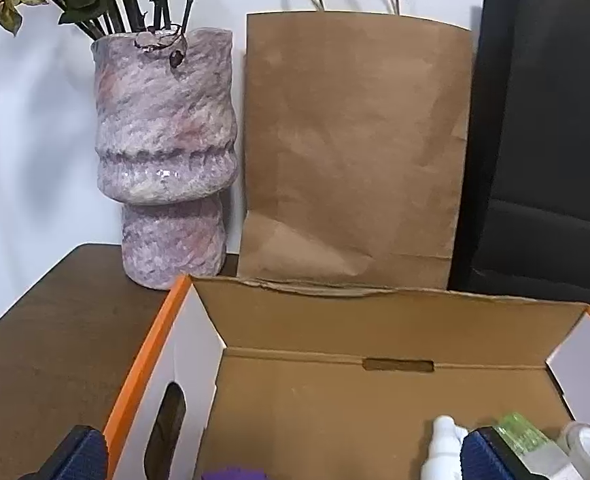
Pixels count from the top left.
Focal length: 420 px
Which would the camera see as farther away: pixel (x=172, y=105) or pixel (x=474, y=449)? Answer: pixel (x=172, y=105)
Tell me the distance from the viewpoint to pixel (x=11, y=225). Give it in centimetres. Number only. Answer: 51.3
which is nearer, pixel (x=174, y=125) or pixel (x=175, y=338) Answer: pixel (x=175, y=338)
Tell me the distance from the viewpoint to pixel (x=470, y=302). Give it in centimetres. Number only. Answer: 28.4
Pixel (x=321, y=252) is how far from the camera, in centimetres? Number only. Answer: 39.3
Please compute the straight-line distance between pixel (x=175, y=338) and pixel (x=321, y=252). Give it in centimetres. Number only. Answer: 18.9
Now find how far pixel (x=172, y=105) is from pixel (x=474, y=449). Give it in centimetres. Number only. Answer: 30.3
